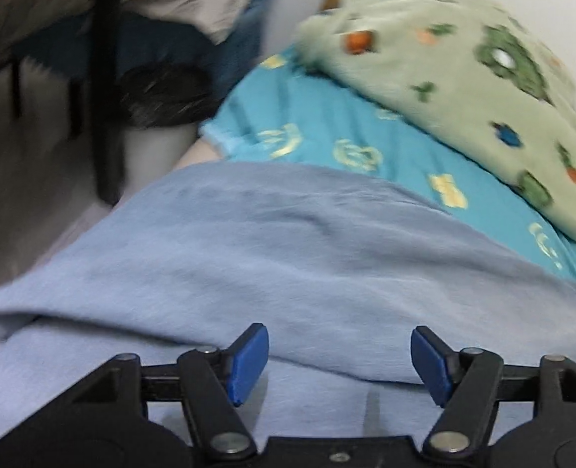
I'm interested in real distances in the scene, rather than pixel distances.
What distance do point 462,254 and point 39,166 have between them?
3.341 ft

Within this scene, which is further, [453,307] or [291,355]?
[453,307]

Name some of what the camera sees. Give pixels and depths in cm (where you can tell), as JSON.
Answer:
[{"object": "jeans", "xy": [282, 254], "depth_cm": 27.6}, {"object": "dark bin", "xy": [162, 94]}]

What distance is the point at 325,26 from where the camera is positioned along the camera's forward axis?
21.39 inches

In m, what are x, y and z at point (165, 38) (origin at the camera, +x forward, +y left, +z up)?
(0.750, 0.299, 0.451)

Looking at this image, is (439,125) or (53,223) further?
(53,223)

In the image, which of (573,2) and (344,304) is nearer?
(344,304)

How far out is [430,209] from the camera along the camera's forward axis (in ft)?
1.092

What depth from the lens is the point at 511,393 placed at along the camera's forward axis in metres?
0.084

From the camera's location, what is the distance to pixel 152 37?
0.744 m

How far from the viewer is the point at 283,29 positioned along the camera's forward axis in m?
1.077

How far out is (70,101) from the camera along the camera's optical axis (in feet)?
2.902

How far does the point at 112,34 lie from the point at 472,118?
637mm

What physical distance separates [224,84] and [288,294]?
733mm

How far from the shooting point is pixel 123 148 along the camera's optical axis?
0.777 metres

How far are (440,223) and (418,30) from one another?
17.03 inches

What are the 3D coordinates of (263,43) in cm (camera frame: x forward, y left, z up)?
(109.6, 9.7, 61.5)

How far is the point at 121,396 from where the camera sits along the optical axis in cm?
7.6
